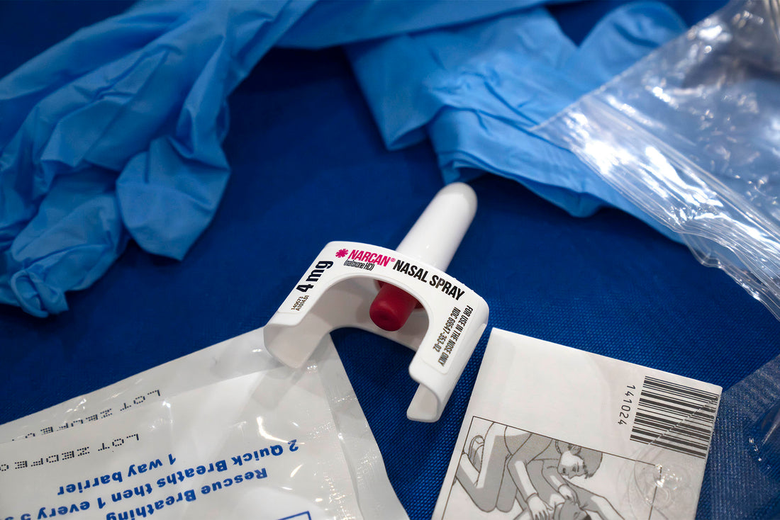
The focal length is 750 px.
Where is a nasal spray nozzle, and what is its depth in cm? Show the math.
Position in the image: (392, 302)
Edge pixels: (266, 336), (465, 285)
Apparent size = sqrt((465 - 266)^2 + (336 - 285)^2) = 205 px
True size ≈ 4.3 cm
Depth = focal length * true size / apparent size = 750 * 4.3 / 205 = 15.7 cm
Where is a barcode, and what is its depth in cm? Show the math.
Position in the image: (675, 417)
Edge pixels: (637, 404), (711, 429)
Apparent size = sqrt((711 - 637)^2 + (429 - 404)^2) = 78 px
True size ≈ 1.6 cm
Depth = focal length * true size / apparent size = 750 * 1.6 / 78 = 15.4 cm
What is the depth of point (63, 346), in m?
0.179
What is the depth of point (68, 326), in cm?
18.3
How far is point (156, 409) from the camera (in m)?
0.160
